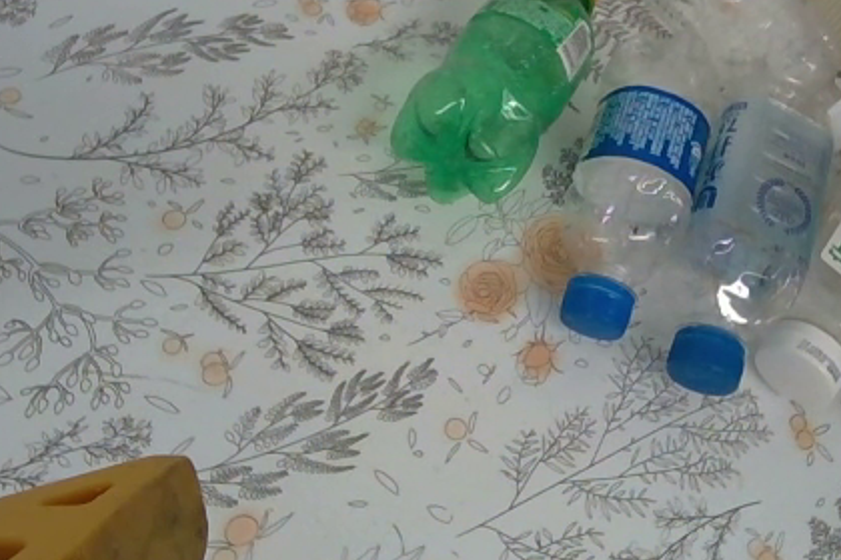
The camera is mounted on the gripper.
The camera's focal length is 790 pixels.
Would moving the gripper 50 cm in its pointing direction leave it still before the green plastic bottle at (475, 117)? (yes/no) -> no
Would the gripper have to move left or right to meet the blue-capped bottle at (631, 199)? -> right
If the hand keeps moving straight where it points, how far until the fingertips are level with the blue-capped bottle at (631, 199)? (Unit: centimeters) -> 24.8 cm
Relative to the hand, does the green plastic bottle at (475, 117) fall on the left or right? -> left
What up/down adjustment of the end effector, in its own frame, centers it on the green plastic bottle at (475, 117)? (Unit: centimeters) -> down by 3.7 cm
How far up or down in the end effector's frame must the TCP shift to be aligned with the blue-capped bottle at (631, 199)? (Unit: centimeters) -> down by 7.9 cm
